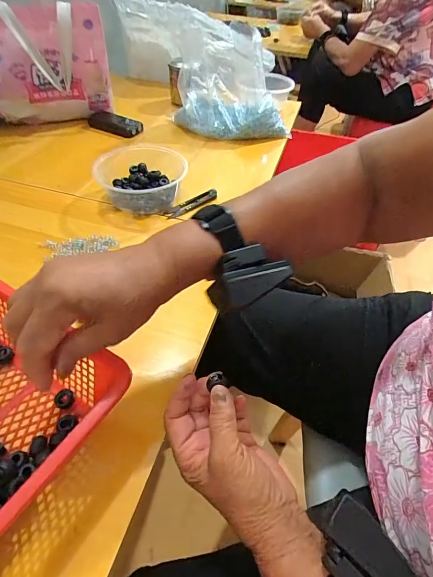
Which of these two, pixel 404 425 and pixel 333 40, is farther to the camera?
pixel 333 40

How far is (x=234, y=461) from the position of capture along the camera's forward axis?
253 millimetres

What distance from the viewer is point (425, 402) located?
246mm

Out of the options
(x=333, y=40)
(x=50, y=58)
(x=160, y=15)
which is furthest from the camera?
(x=333, y=40)

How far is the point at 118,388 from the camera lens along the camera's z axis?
26.2cm

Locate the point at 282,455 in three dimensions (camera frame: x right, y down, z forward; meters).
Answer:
(0.145, 0.370, 0.752)

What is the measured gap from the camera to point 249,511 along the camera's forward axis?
0.247 metres

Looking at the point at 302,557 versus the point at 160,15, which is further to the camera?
the point at 160,15

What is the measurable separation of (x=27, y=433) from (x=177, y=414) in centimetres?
13.7

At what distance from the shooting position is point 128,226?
0.515 metres

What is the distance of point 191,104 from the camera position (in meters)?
0.694

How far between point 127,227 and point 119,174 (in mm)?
117

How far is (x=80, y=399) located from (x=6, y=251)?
0.880ft

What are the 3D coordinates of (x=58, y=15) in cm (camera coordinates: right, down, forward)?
(-28.4, -49.2, 61.2)

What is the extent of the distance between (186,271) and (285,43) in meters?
1.456

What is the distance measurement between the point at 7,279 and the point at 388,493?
18.96 inches

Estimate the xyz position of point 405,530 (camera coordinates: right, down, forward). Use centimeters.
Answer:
(14.0, 17.9, 25.2)

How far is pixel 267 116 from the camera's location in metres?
0.706

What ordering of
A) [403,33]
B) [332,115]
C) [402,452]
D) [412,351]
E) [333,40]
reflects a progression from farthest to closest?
[332,115]
[333,40]
[403,33]
[412,351]
[402,452]

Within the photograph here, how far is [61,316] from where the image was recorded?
221mm

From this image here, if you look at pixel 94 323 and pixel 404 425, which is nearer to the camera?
pixel 94 323

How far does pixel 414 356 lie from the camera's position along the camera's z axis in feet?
1.023

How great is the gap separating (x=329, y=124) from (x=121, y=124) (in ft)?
5.419
